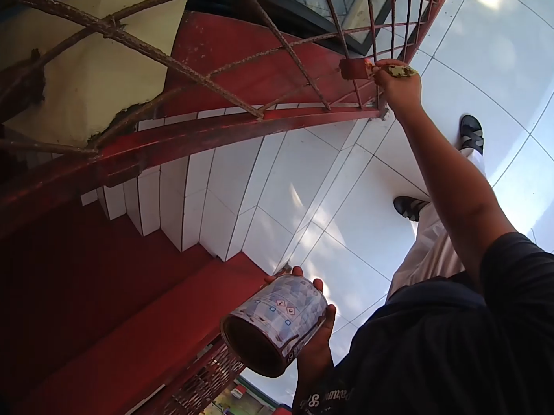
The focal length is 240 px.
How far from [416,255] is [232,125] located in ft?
2.15

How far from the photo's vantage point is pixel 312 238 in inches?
62.56

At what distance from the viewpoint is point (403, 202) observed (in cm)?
111.1

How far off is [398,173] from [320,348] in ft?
3.23

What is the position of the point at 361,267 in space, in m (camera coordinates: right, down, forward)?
(0.527, 0.386, 1.438)

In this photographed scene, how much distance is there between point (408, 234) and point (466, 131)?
24.51 inches

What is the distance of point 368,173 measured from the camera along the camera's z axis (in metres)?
1.20

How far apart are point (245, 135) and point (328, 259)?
1358 millimetres

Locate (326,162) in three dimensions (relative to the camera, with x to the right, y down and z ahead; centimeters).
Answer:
(23.8, -21.6, 113.8)

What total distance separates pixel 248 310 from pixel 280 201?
1132 mm

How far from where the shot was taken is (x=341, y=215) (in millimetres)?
1395

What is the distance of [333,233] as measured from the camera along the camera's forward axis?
147.6 cm

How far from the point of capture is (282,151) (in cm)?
126.0

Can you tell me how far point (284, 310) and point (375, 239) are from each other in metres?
1.17

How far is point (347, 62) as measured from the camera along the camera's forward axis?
443 millimetres

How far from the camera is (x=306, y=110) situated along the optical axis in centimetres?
50.8

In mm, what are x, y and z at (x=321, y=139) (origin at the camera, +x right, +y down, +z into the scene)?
(205, -327, 1114)

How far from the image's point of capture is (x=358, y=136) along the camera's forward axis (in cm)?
115.0
